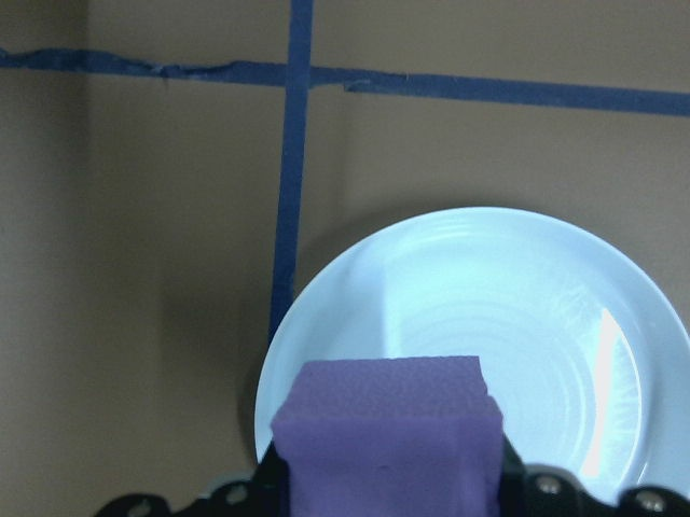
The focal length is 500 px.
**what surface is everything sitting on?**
Flat brown surface with blue tape lines

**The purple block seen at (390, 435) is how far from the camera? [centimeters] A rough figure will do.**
~12 centimeters

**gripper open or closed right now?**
It looks partly closed, with its jaws on either side of a purple block.

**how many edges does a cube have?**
A cube has 12 edges.

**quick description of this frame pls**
A purple block sits between the gripper jaws in front of a pale blue plate, on a brown surface marked with crossing strips of blue tape.

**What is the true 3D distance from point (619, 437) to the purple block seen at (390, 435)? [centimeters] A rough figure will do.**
~16 centimeters

